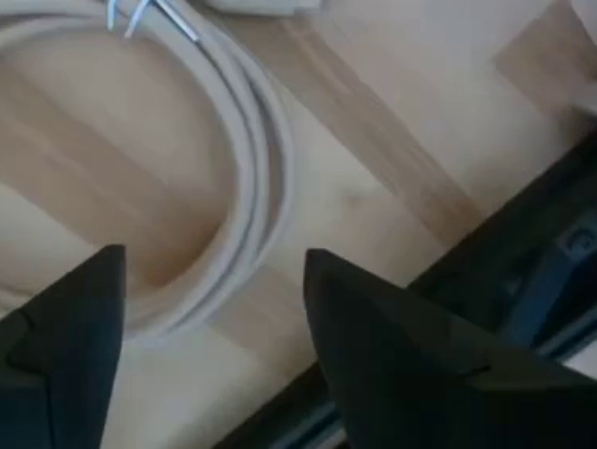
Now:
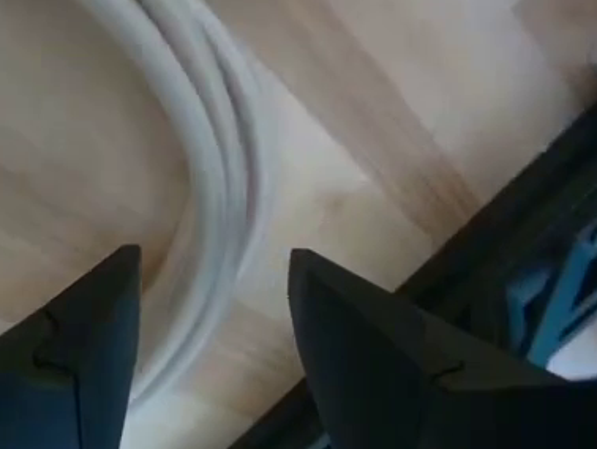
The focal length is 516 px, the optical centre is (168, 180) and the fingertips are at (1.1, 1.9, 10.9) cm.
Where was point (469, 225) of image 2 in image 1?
[474, 232]
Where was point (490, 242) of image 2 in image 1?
[487, 244]
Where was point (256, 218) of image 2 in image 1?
[282, 203]
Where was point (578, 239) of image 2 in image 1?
[557, 244]
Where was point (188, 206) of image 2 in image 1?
[232, 192]
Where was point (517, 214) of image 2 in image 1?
[510, 223]
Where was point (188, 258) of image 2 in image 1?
[226, 230]
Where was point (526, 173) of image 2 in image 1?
[524, 192]
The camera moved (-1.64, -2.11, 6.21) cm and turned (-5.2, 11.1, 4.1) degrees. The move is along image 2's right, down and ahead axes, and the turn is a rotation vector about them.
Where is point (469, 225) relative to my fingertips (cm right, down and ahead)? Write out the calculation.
In image 1: (474, 232)
Lens distortion: small
With the camera's turn undone = (474, 232) rotated by (5.2, -11.1, -4.1) degrees = (352, 166)
Shift in x = 352 - 469 = -117 px
Pixels from centre = 352 - 168 = 184 px
Depth = (focal length * move right - pixels from centre * move ahead) / shift = (516 * (-1.64) - 184 * 6.21) / (-117) = (-846.24 - 1142.64) / (-117) = -1988.88 / (-117) = 17.0 cm
Right of the camera = (x - centre x) * depth / focal length = (469 - 168) * 17.0 / 516 = 9.9 cm
Down from the camera = (y - centre y) * depth / focal length = (225 - 180) * 17.0 / 516 = 1.5 cm
Offset = (right, down, depth) - fingertips = (9.9, 1.5, 17.0) - (1.1, 1.9, 10.9) = (8.8, -0.4, 6.1) cm
If I closed now, would that point be between the fingertips? no
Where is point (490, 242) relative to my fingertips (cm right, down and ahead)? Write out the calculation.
In image 1: (487, 244)
Lens distortion: small
With the camera's turn undone = (487, 244) rotated by (5.2, -11.1, -4.1) degrees = (363, 176)
Shift in x = 363 - 490 = -127 px
Pixels from centre = 363 - 168 = 195 px
Depth = (focal length * move right - pixels from centre * move ahead) / shift = (516 * (-1.64) - 195 * 6.21) / (-127) = (-846.24 - 1210.95) / (-127) = -2057.19 / (-127) = 16.2 cm
Right of the camera = (x - centre x) * depth / focal length = (490 - 168) * 16.2 / 516 = 10.1 cm
Down from the camera = (y - centre y) * depth / focal length = (242 - 180) * 16.2 / 516 = 1.9 cm
Offset = (right, down, depth) - fingertips = (10.1, 1.9, 16.2) - (1.1, 1.9, 10.9) = (9.0, 0.0, 5.3) cm
If I closed now, would that point be between the fingertips? no
